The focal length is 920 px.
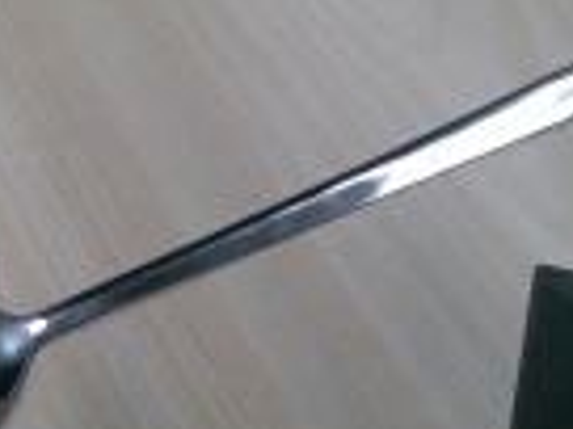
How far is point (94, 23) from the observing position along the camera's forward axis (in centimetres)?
19.8

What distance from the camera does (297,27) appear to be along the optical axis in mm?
206

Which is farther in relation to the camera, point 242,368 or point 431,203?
point 431,203

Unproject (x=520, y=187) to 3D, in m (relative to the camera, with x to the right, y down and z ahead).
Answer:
(0.048, -0.005, 0.198)

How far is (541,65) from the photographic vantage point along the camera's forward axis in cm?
21.1

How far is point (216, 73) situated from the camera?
0.649 feet

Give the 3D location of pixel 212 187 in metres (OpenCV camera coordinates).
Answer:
(-0.015, -0.006, 0.187)

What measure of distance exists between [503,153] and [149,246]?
7.7 centimetres

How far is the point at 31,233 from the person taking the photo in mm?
177

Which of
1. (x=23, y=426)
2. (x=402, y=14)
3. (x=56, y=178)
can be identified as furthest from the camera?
(x=402, y=14)

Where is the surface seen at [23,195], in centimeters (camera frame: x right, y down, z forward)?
(-5.3, -0.4, 18.0)

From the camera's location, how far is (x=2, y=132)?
0.185 m

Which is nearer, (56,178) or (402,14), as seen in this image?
(56,178)

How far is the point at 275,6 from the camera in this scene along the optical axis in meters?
0.207

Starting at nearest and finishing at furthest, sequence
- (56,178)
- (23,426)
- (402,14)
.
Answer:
(23,426), (56,178), (402,14)

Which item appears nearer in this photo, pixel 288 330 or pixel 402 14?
pixel 288 330

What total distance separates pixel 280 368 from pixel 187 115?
0.186 feet

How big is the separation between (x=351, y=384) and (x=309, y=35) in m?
0.078

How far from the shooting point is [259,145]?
0.193 m

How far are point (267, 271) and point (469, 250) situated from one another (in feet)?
0.136

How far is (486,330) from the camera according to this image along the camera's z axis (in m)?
0.184

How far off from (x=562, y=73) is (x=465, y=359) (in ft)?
0.230

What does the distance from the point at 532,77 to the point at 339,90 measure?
0.043m
